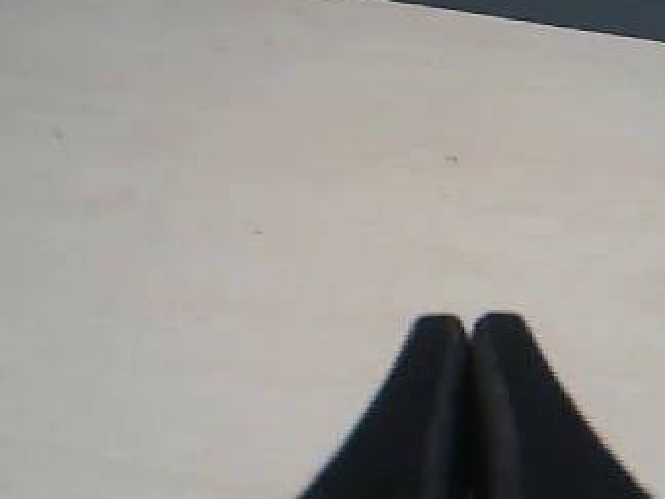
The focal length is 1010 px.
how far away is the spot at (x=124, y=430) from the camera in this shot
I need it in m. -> 0.376 metres from the camera.
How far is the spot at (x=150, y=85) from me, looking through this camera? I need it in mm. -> 580 millimetres from the camera.
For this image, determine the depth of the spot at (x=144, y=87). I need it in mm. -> Around 577 millimetres.
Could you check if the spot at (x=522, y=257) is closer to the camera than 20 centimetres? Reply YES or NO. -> NO.
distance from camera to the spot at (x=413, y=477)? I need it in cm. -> I'd say 8.4 centimetres.
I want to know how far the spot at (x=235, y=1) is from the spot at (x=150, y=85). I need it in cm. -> I get 13.2 centimetres.
